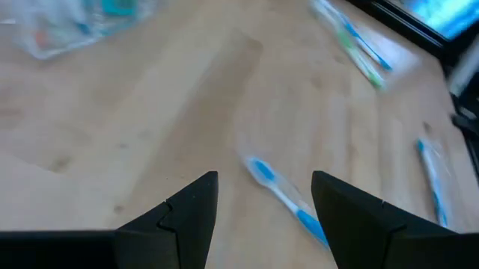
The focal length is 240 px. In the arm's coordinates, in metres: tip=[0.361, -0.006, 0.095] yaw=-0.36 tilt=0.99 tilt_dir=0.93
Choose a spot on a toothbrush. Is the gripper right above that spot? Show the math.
Toothbrush: at (266, 176)
Where the gripper would land: (204, 227)
Gap right in the picture ≈ 0.055 m
Gap up in the picture ≈ 0.050 m
Picture right, in the arm's axes = (cos(yaw), sin(yaw)) = (cos(-0.36), sin(-0.36)) = (0.936, -0.352)
Picture up, in the arm's axes = (-sin(yaw), cos(yaw)) = (0.352, 0.936)
Move = gap right × picture right + gap up × picture up = 0.055 × (0.936, -0.352) + 0.050 × (0.352, 0.936) = (0.069, 0.027) m
Goal = tip + move = (0.361, -0.006) + (0.069, 0.027) = (0.430, 0.021) m
Length of the move = √(0.069² + 0.027²) = 0.074 m
Lined up (within 0.02 m)? 0.074 ≥ 0.02, so no
